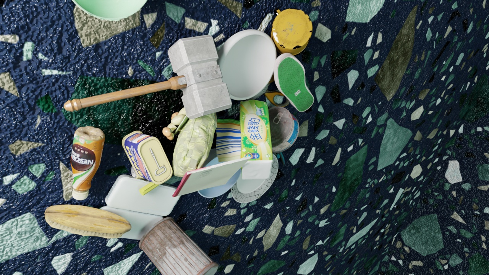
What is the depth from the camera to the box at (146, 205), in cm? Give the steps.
Edge pixels: (120, 237), (175, 189)
Actual size across the view ≈ 19.5 cm
Apparent size = √((175 - 120)² + (237 - 189)²) = 73 px
Focal length ≈ 350 px
Distance = focal length × actual size / apparent size = 350 × 19.5 / 73 = 93.5 cm
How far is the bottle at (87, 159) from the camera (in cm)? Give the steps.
Edge pixels: (91, 126), (79, 200)
Actual size across the view ≈ 16.2 cm
Apparent size = √((91 - 79)² + (200 - 126)²) = 75 px
Distance = focal length × actual size / apparent size = 350 × 16.2 / 75 = 75.6 cm
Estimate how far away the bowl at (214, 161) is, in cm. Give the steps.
Edge pixels: (222, 162), (202, 196)
Actual size across the view ≈ 11.2 cm
Apparent size = √((222 - 202)² + (196 - 162)²) = 39 px
Distance = focal length × actual size / apparent size = 350 × 11.2 / 39 = 100.5 cm
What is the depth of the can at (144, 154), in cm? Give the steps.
Edge pixels: (135, 130), (160, 184)
Actual size across the view ≈ 13.5 cm
Apparent size = √((160 - 135)² + (184 - 130)²) = 60 px
Distance = focal length × actual size / apparent size = 350 × 13.5 / 60 = 78.8 cm
